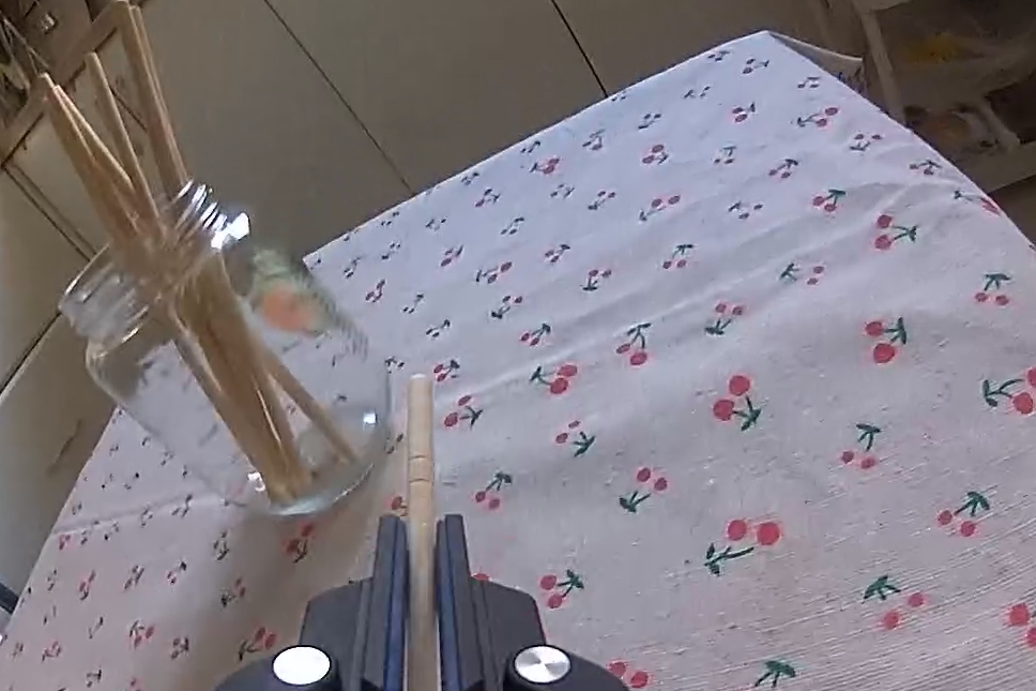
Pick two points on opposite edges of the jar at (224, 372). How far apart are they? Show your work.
Physical size ~ 8.0 cm
Edges: (161, 443), (312, 276)
Size in pixels = sqrt((312 - 161)**2 + (443 - 276)**2) = 225 px
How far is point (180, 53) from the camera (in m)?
0.97
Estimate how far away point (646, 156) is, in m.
0.28
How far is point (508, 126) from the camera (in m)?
0.97
